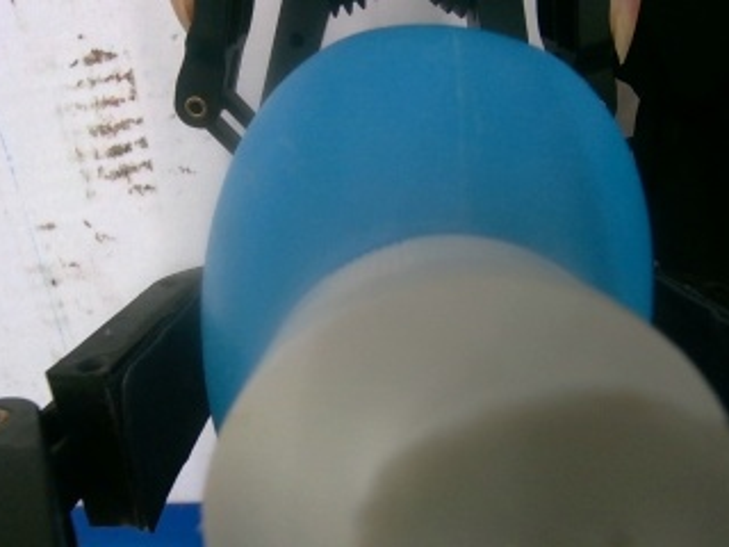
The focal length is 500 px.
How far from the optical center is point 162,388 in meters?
0.078

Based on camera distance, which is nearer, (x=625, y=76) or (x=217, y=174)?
(x=217, y=174)

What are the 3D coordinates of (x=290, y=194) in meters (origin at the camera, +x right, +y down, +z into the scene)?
(-0.011, -0.012, 0.074)

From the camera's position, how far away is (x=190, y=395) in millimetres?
87

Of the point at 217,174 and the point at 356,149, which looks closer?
the point at 356,149

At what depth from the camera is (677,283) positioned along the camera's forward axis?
83 mm

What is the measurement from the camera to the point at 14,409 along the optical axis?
0.227 feet

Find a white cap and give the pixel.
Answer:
(481, 399)

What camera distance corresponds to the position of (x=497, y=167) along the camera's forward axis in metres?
0.070

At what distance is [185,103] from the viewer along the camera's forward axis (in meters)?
0.119

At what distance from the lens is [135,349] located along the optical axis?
7.3 cm

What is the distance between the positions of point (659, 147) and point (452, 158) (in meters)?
0.418

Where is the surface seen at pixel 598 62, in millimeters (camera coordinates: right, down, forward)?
(54, -49, 112)

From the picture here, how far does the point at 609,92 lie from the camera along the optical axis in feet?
0.367

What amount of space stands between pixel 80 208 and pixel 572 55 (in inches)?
10.09

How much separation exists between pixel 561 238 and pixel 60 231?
283 millimetres

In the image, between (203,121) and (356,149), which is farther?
(203,121)

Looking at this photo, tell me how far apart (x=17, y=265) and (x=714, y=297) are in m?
0.324
